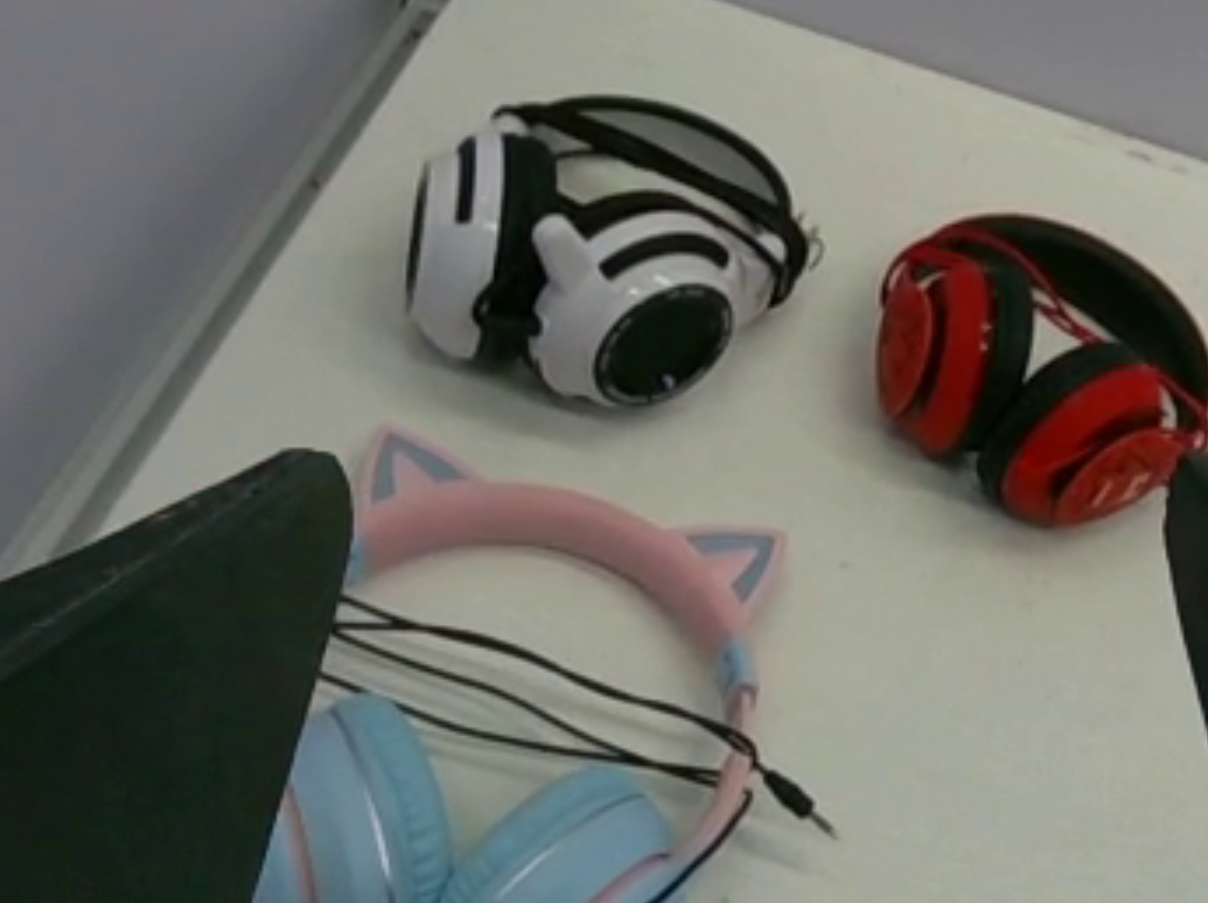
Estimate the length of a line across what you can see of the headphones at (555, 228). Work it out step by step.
Real span: about 17.0 cm
Endpoints: (422, 181), (775, 306)
Span in the image = sqrt((775 - 422)^2 + (306 - 181)^2) = 374 px
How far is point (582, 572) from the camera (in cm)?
55.4
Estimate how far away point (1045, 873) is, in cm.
51.8
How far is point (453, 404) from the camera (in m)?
0.591
